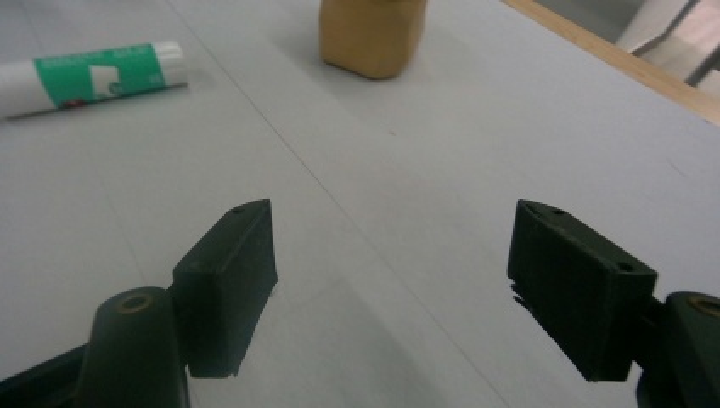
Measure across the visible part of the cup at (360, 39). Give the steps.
Real span ≈ 6.8 cm
Edges: (320, 39), (418, 39)
Apparent span = 418 − 320 = 98 px
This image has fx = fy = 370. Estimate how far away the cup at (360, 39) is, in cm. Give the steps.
Depth = focal length × real span / apparent span = 370 × 6.8 / 98 = 25.7 cm
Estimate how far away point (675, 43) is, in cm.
176.5
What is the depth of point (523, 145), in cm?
24.4
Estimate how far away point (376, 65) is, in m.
0.254
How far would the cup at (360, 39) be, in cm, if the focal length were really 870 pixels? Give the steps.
Depth = focal length × real span / apparent span = 870 × 6.8 / 98 = 60.4 cm
